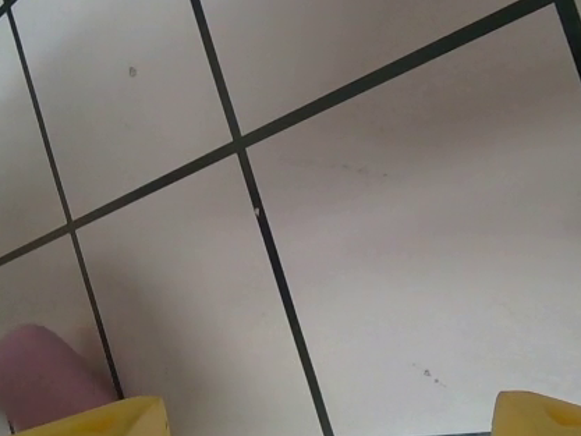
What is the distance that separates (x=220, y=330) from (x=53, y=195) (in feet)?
0.337

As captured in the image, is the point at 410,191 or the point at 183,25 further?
the point at 183,25

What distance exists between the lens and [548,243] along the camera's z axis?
126 millimetres

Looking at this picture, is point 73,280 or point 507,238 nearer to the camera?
point 507,238

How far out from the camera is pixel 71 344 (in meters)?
0.246

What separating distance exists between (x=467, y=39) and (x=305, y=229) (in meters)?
0.070

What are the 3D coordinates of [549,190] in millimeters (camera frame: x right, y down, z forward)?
(60, -7, 125)

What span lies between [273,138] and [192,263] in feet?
0.187

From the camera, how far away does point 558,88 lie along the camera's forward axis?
12.1 cm

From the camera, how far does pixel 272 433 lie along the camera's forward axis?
7.25 inches

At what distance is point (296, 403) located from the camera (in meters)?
0.177

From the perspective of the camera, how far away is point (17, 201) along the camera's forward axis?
0.257 metres

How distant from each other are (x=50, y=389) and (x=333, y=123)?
0.161 m

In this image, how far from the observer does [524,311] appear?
0.431ft

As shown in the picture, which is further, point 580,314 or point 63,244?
point 63,244

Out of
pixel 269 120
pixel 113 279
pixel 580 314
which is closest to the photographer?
pixel 580 314

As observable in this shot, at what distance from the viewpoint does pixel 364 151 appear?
0.151 metres

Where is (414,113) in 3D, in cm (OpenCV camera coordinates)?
(3.2, -2.7, 14.2)

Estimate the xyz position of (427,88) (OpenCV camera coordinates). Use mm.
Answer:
(35, -33, 139)

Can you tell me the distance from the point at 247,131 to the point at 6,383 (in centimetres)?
15.5

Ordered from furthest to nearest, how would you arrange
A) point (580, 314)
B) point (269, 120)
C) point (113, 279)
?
point (113, 279), point (269, 120), point (580, 314)

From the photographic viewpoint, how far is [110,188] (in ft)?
0.711

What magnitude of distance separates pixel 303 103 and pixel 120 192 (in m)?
0.090
